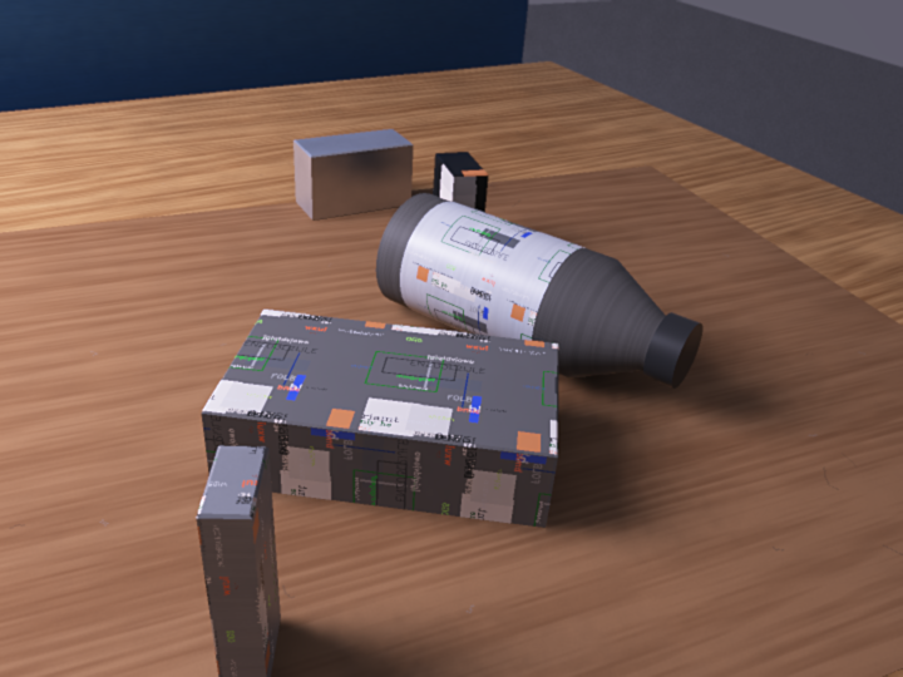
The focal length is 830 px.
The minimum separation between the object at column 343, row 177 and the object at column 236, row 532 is 12 inches.
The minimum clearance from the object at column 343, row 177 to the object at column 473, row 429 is 6 inches.
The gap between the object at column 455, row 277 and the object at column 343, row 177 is 4 inches.
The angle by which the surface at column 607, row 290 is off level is 36°.
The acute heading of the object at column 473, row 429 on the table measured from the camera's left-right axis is 7°.
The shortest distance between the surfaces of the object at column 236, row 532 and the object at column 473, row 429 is 2 inches.
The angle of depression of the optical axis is 33°.
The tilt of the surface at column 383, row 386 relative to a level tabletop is 0°.
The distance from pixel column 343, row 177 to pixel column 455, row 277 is 6 inches.
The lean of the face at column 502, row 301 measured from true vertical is 17°.
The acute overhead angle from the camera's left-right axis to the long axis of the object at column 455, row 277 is 36°.
